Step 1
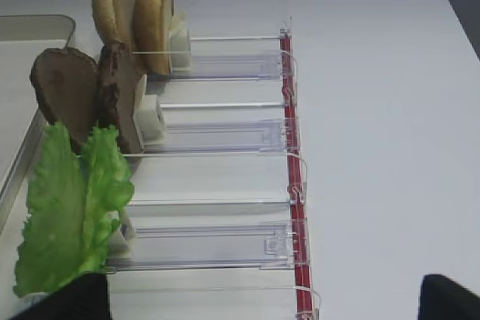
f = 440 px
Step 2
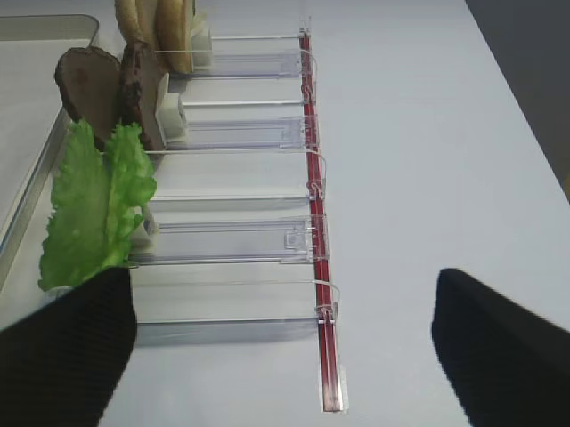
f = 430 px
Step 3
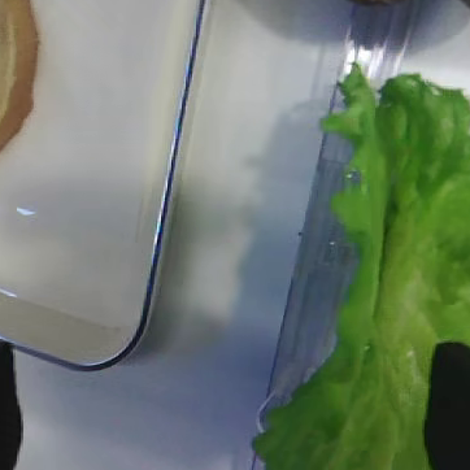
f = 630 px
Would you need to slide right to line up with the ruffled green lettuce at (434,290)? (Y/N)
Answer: Y
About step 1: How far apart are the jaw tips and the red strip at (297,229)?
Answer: 219 mm
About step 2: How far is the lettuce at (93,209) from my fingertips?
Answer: 143 mm
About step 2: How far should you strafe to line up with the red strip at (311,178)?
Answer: right: 23 mm
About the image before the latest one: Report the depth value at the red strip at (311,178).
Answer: 369 mm
